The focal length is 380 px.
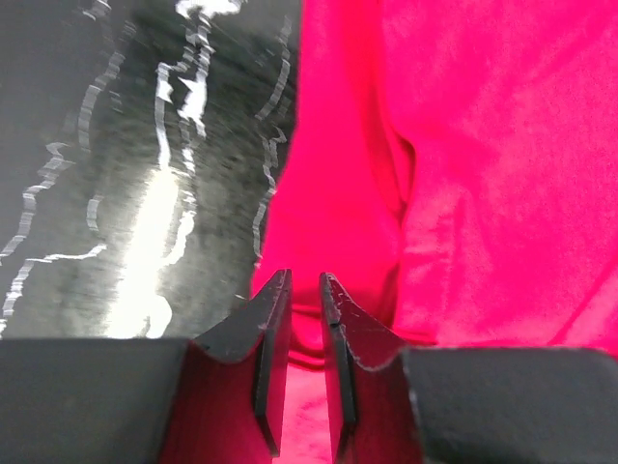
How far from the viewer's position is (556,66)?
0.532 ft

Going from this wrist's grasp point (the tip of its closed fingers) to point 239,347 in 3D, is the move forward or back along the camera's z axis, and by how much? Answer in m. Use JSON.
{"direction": "back", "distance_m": 0.073}

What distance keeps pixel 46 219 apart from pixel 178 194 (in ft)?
0.19

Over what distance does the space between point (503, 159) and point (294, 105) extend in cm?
9.7

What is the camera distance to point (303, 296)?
172mm

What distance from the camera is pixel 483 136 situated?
0.542 feet

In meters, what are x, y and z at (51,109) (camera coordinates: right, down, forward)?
(-0.105, -0.051, 0.152)

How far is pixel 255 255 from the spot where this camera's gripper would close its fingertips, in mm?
35

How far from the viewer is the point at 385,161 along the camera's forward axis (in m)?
0.17

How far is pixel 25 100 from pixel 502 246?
0.707ft

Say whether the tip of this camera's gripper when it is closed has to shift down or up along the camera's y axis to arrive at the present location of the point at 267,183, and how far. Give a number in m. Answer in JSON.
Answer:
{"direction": "up", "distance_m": 0.042}

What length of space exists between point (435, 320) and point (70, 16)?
19.8 cm

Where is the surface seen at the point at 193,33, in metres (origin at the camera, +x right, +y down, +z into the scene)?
(-0.047, -0.081, 0.150)

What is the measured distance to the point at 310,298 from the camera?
172mm

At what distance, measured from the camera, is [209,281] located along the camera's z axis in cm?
17.4

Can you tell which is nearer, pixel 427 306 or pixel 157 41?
pixel 157 41

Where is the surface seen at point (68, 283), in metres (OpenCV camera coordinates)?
(-0.109, 0.022, 0.168)

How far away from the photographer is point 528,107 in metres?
0.17

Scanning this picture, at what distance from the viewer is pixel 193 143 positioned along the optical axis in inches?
6.28

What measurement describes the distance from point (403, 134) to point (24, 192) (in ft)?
0.53

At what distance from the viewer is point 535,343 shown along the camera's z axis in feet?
0.61

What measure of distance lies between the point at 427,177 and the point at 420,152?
0.037 feet

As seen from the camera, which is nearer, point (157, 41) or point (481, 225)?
point (157, 41)

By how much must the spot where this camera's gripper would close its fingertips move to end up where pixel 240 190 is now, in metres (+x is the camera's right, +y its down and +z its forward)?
(-0.029, -0.039, 0.017)
